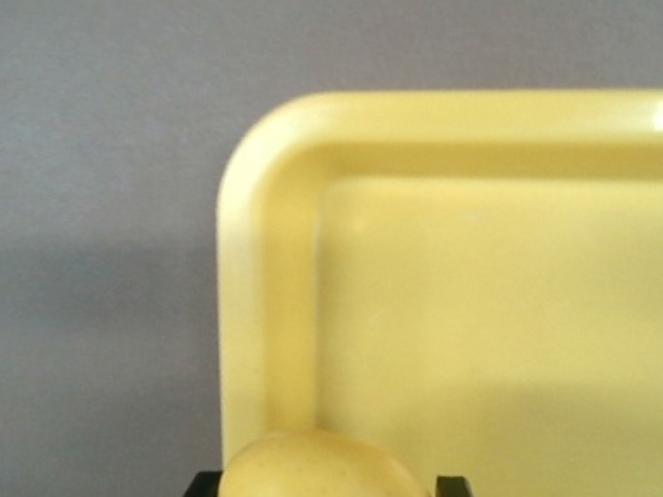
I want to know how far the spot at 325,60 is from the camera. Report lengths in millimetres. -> ~230 mm.
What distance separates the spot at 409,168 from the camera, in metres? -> ~0.219 m.
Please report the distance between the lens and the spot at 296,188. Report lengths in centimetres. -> ~22.7 cm.
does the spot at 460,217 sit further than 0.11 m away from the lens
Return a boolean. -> True
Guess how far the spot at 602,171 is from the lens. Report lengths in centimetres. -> ~20.1 cm.
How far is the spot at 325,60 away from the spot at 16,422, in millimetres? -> ~192 mm.
